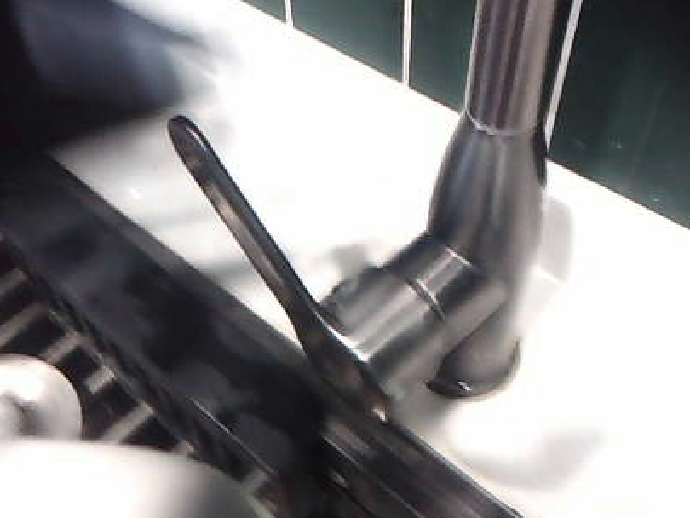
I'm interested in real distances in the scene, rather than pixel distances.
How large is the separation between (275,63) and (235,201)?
18.5 centimetres

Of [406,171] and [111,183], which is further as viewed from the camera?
[111,183]

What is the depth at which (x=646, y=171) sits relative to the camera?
1.016ft

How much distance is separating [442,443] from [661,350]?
0.359ft

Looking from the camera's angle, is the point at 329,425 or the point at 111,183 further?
the point at 111,183

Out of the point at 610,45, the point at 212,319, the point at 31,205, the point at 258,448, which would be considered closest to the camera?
the point at 610,45

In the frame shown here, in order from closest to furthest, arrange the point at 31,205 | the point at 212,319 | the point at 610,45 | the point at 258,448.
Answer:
the point at 610,45, the point at 258,448, the point at 212,319, the point at 31,205

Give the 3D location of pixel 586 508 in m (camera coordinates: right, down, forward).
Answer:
(0.093, 0.096, 0.302)

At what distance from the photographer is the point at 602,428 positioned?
32.3cm

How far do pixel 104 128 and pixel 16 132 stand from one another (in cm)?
2.3

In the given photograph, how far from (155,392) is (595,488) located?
185 mm

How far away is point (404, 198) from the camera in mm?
394

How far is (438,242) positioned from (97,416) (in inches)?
8.87

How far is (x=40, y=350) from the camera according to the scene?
428mm

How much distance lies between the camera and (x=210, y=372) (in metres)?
0.336

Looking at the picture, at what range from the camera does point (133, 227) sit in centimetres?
40.0

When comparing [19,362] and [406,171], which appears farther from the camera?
[19,362]

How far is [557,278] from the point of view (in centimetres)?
37.1

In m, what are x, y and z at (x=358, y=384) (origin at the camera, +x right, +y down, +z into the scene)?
(0.004, 0.040, 0.248)

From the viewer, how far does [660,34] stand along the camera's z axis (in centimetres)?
26.6

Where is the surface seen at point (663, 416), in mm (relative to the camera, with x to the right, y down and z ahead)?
(133, 66, 325)

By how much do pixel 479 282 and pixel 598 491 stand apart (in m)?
0.105

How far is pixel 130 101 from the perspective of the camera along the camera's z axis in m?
0.219
